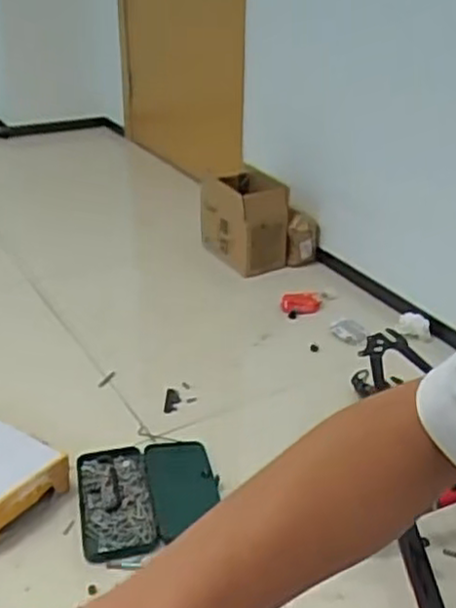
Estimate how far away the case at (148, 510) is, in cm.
130.1
